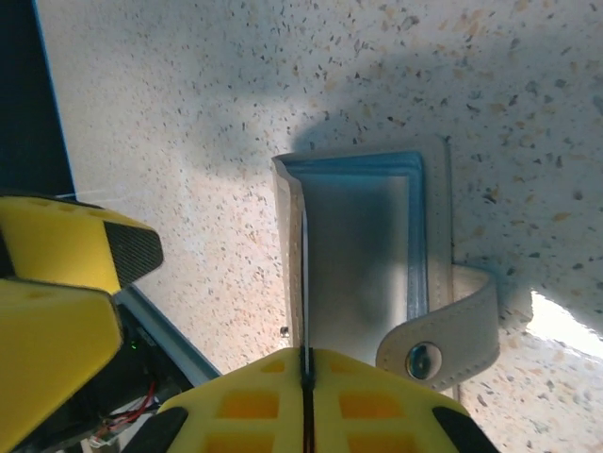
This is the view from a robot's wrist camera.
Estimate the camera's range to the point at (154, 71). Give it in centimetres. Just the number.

25.0

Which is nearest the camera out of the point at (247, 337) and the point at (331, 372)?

point at (331, 372)

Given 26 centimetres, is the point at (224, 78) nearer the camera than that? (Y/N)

Y

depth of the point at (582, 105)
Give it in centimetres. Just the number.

8.5

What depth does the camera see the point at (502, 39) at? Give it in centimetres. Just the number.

9.4

